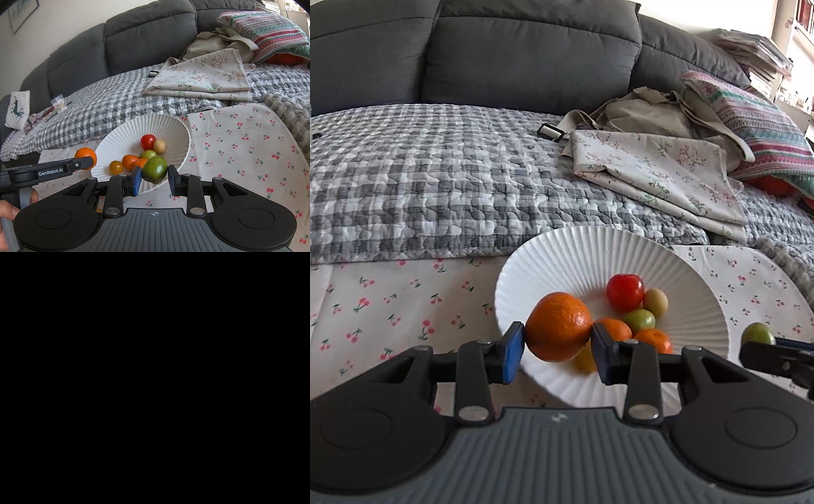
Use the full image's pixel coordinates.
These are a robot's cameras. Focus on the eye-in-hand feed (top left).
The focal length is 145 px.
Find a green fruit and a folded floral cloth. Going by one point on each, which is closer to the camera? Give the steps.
Green fruit: at (155, 169), depth ~ 12.6 cm
Folded floral cloth: at (205, 79), depth ~ 39.9 cm
Compare the depths: 12.6 < 39.9
Closer to the camera: green fruit
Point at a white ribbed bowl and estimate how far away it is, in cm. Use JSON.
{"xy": [170, 124], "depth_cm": 31.8}
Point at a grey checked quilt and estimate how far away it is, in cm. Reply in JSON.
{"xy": [108, 105], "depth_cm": 44.6}
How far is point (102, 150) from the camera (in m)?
0.33
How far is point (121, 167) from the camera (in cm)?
26.6
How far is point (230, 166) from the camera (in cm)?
22.7
